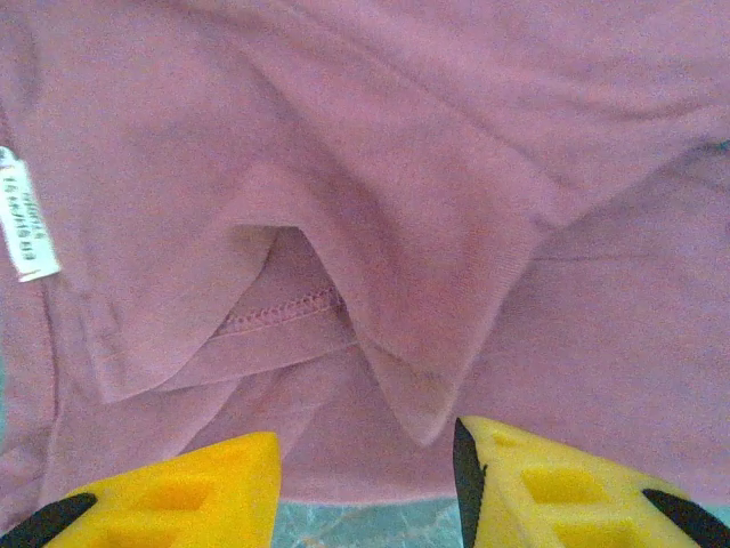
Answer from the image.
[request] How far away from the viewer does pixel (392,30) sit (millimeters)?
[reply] 132 millimeters
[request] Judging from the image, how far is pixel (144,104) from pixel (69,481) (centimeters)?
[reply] 14.2 centimeters
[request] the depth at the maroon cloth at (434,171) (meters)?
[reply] 0.134 meters
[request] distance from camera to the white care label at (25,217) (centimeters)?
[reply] 15.9 centimeters
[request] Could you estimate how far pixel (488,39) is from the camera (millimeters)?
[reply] 128 millimeters
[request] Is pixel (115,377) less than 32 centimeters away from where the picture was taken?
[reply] yep
